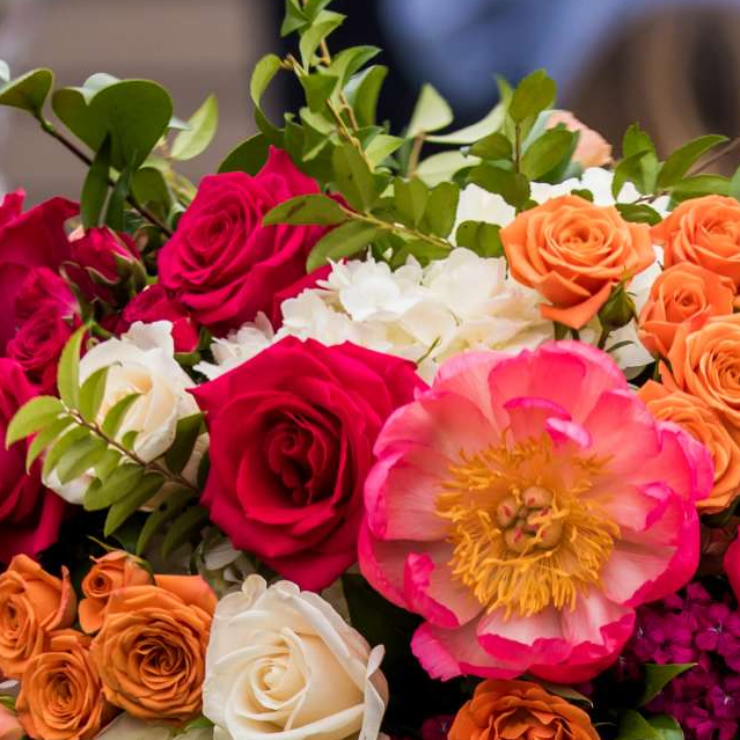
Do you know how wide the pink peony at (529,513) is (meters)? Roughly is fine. 0.11 meters.
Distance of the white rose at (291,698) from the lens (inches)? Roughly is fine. 75 inches.
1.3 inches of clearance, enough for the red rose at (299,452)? No.
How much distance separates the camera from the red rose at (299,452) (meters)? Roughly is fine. 1.93 meters.
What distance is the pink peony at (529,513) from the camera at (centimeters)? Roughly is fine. 191 centimeters.
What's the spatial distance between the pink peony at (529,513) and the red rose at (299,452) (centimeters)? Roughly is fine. 8 centimeters.
